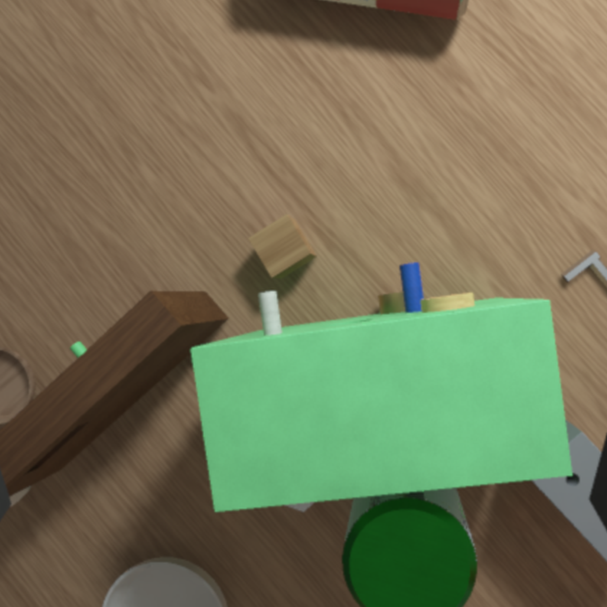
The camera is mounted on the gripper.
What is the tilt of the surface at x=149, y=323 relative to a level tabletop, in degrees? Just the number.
0
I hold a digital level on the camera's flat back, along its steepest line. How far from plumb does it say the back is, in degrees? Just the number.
81
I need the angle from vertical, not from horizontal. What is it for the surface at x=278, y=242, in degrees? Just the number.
90
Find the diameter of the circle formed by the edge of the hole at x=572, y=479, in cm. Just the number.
0.8
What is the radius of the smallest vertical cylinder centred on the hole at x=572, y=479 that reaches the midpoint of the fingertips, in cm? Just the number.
13.6
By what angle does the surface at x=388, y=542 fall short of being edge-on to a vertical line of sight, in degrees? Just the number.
90
